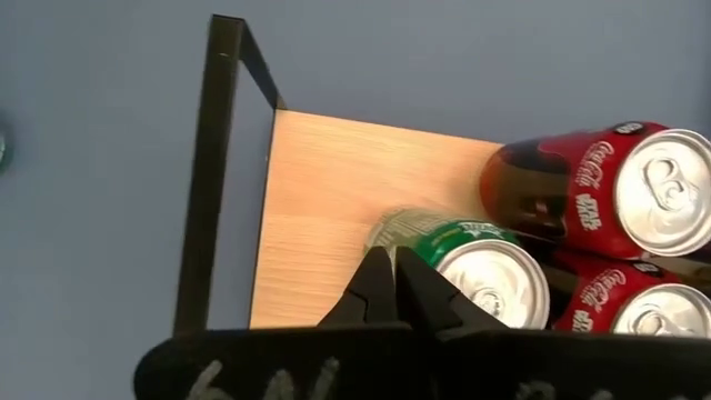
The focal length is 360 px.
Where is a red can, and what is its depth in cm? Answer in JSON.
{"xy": [601, 190], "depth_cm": 15.6}
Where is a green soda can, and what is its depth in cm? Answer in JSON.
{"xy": [472, 250], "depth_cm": 13.8}
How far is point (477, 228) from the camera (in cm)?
14.6
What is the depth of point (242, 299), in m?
0.288
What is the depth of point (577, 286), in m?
0.178
